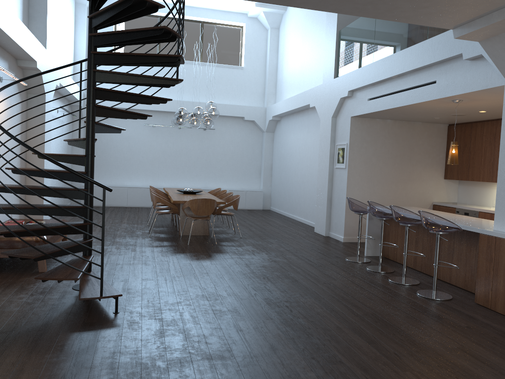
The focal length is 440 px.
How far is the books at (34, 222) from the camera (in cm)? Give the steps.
Opposite edges: (26, 222), (45, 221)
True size ≈ 27.3 cm
Apparent size = √((45 − 26)² + (222 − 221)²) = 19 px
Depth = focal length × true size ÷ apparent size = 440 × 27.3 ÷ 19 = 632.2 cm
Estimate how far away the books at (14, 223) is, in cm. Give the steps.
Opposite edges: (4, 222), (25, 222)
True size ≈ 29.7 cm
Apparent size = 25 − 4 = 21 px
Depth = focal length × true size ÷ apparent size = 440 × 29.7 ÷ 21 = 622.3 cm
